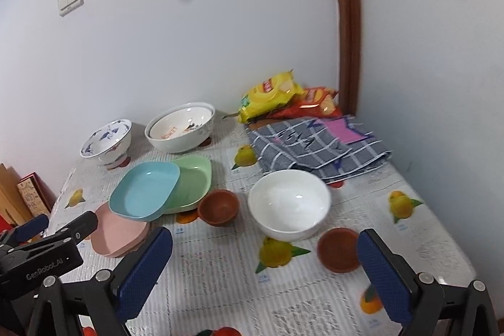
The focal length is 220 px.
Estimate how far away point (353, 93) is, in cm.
69.0
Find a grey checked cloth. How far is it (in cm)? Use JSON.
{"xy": [301, 143], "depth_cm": 47.3}
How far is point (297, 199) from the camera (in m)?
0.371
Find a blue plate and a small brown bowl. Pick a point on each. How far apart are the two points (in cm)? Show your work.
Blue plate: pixel (141, 195), depth ≈ 38.8 cm
Small brown bowl: pixel (219, 206), depth ≈ 38.2 cm
Gap in the image plane ≈ 16.5 cm
Depth gap = 38.8 - 38.2 = 0.6 cm
Distance = sqrt(gap in the image plane^2 + depth gap^2) = sqrt(16.5^2 + 0.6^2) = 16.5 cm
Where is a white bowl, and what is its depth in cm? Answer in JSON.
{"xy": [289, 203], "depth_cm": 37.6}
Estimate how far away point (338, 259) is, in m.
0.286
